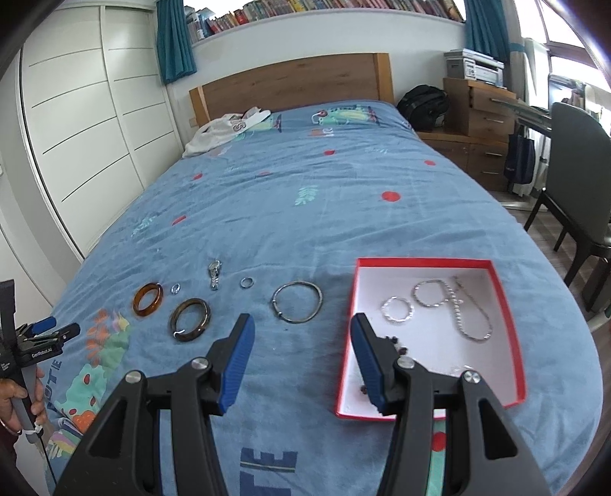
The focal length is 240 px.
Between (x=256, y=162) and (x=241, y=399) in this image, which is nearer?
(x=241, y=399)

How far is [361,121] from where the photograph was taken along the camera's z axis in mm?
1109

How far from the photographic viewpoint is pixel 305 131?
1122mm

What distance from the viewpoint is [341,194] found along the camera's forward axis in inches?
20.97

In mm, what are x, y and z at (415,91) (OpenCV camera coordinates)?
(807, -1178, 1215)

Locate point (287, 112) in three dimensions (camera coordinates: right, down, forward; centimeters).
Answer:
(-9.6, -93.4, 130.5)

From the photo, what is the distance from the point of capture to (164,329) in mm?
322

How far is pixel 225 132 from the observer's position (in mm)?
1267

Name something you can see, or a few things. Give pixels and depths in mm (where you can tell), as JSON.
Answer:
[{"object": "thin silver bangle", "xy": [298, 302]}, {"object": "black chair", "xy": [577, 172]}, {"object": "red tray", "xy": [422, 262], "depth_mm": 291}, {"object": "amber bangle", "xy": [148, 298]}, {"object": "dark brown bangle", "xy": [190, 319]}, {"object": "watch", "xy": [215, 272], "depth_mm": 394}]

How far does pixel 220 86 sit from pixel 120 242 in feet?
4.982

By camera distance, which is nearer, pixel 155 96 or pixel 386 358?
pixel 386 358

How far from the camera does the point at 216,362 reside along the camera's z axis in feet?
0.253

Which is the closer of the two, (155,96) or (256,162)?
(256,162)

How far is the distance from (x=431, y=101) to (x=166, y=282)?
1.742 m

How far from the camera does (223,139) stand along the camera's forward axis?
124.9 cm

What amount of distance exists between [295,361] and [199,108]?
202.1cm

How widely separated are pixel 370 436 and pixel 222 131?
1574mm

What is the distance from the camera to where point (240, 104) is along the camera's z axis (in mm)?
1488
